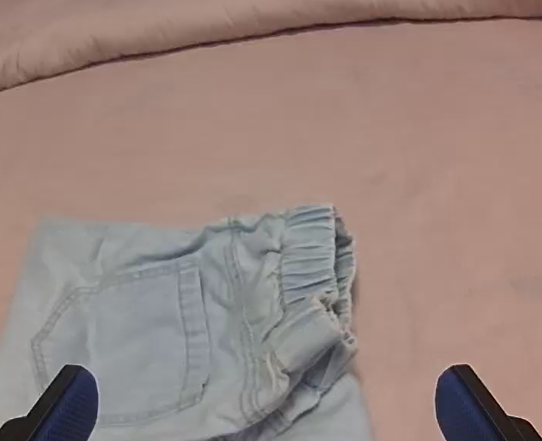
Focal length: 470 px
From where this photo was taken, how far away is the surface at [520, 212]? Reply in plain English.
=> From the viewpoint of this photo, the surface at [520, 212] is 0.333 meters away.
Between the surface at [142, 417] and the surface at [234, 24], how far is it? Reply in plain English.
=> The vector from the surface at [234, 24] to the surface at [142, 417] has a length of 0.552 meters.
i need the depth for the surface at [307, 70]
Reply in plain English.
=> In camera coordinates, the surface at [307, 70] has a depth of 0.549 meters.
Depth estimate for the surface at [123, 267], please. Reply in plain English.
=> The distance between the camera and the surface at [123, 267] comes out to 0.296 meters.
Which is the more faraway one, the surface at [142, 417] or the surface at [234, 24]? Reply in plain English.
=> Out of the surface at [142, 417] and the surface at [234, 24], the one further from the camera is the surface at [234, 24].
